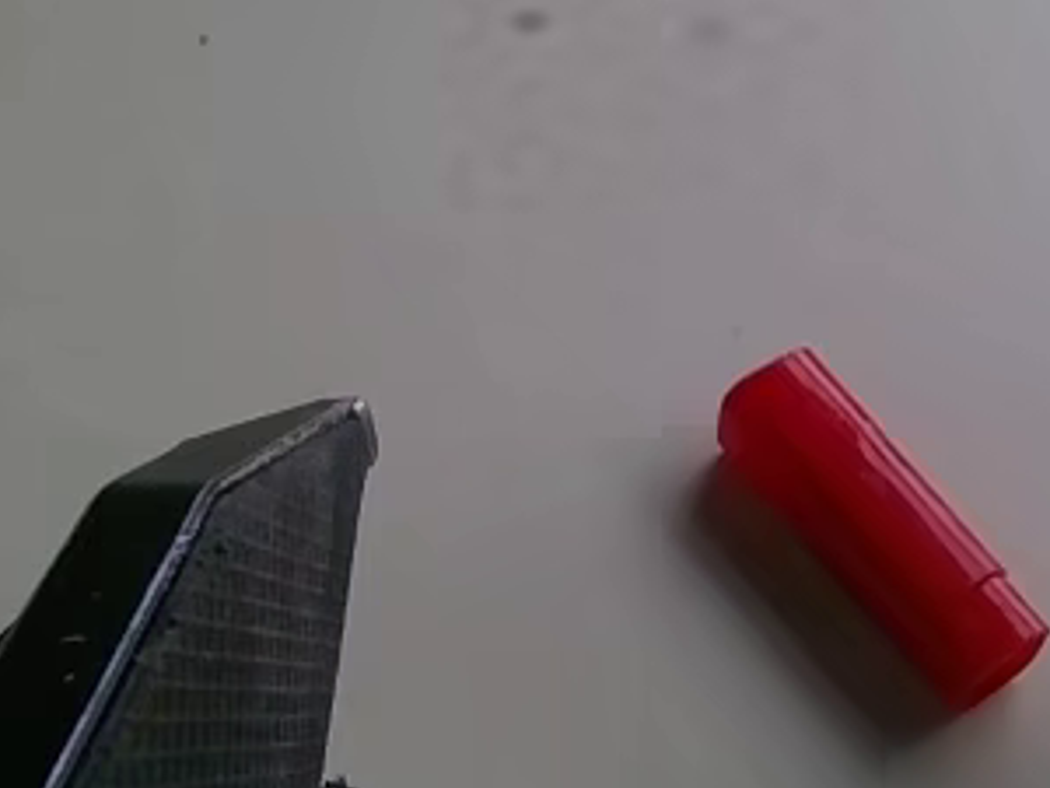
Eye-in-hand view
width of the red cap = 11 millimetres
the red cap maximum length = 34 millimetres
lens-to-red cap distance = 123 millimetres
